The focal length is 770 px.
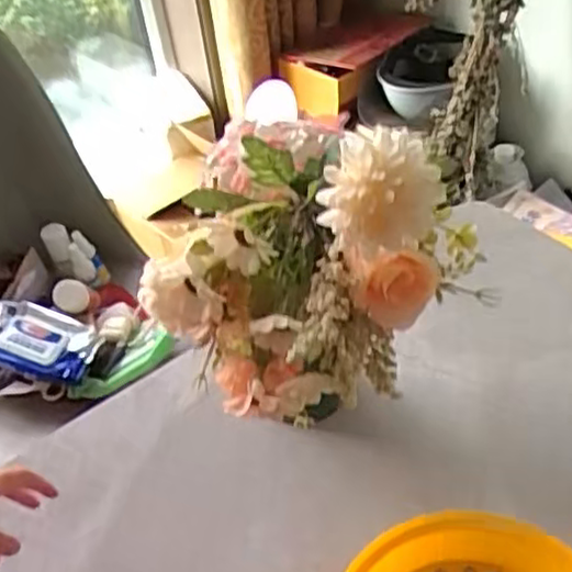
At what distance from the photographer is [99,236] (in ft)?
4.181

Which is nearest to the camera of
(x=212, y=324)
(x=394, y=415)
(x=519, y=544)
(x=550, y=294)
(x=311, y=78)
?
(x=212, y=324)

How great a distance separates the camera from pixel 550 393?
0.753 metres

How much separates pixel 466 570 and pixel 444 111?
3.426 feet

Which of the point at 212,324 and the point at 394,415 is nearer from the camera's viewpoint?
the point at 212,324

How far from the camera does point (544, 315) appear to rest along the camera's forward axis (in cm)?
81.8

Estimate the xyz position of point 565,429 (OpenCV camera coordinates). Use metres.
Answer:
(0.268, 0.138, 0.716)

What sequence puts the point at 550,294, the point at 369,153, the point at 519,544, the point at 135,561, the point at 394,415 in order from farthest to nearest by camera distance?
the point at 550,294, the point at 394,415, the point at 135,561, the point at 519,544, the point at 369,153

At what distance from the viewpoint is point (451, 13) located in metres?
1.487

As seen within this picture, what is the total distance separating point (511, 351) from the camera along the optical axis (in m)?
0.781

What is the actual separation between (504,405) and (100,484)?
39.9cm

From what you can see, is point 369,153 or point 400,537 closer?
point 369,153

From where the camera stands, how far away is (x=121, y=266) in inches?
51.45

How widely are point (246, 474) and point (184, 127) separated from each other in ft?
4.147

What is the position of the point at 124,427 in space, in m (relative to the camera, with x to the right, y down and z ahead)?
(-0.162, 0.143, 0.775)

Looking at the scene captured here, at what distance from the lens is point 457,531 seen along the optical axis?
2.051ft

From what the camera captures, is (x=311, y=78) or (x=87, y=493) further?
(x=311, y=78)

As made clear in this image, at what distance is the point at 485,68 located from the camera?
4.486ft

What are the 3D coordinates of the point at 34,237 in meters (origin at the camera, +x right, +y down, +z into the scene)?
(-0.393, -0.074, 1.247)

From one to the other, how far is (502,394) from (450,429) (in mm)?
66

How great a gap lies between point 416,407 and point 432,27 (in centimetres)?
103.3

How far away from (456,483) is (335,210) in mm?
364

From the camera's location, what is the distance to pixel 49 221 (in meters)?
1.254
